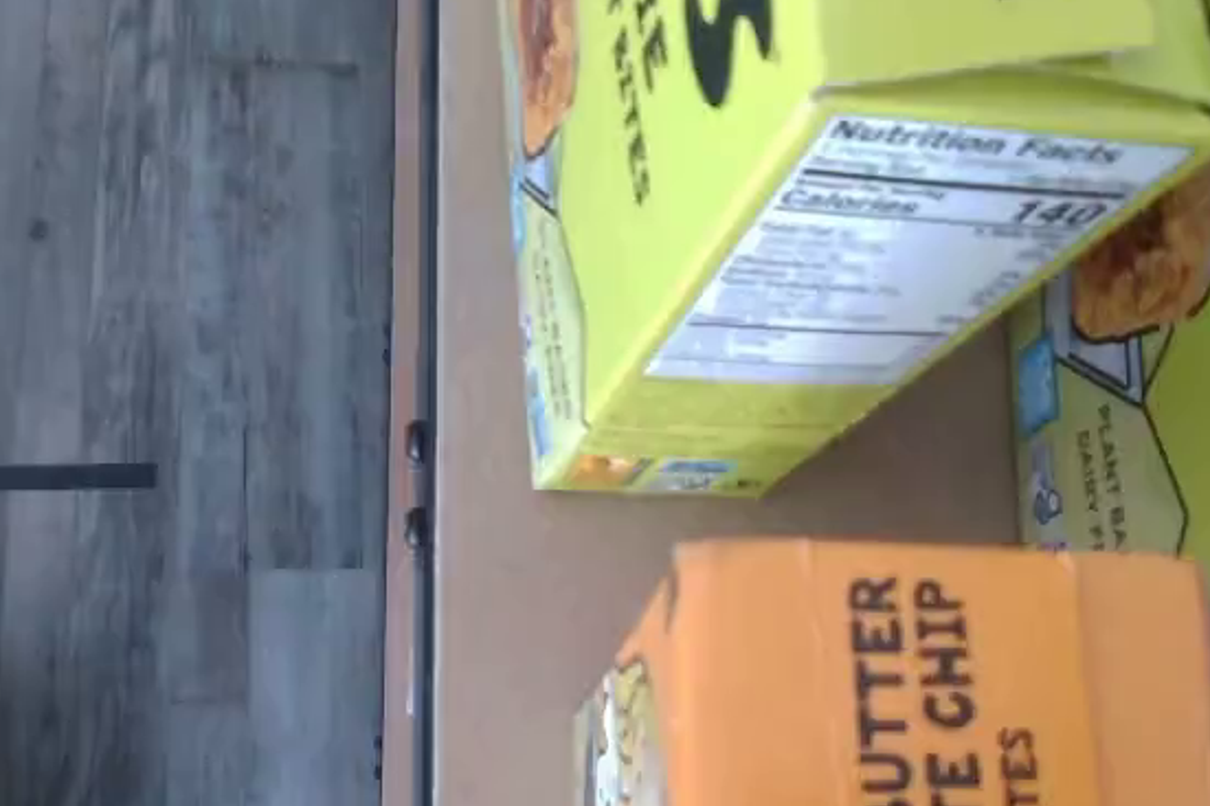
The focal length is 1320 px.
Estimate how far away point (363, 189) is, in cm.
106.0
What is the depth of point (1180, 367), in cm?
23.2
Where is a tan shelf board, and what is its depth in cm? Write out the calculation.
Position in the image: (486, 642)
Edges: (437, 507), (1015, 510)
Apparent size = sqrt((1015 - 437)^2 + (510 - 507)^2) = 578 px
True size: about 12.6 cm
Depth = focal length * true size / apparent size = 1320 * 12.6 / 578 = 28.8 cm
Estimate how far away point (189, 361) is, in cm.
100.9
